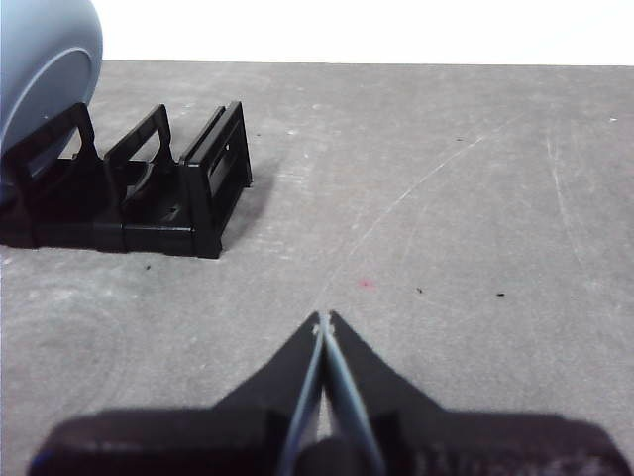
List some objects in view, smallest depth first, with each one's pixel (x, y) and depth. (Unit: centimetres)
1. light blue plate: [51, 51]; 29.2 cm
2. black plastic dish rack: [137, 197]; 36.3 cm

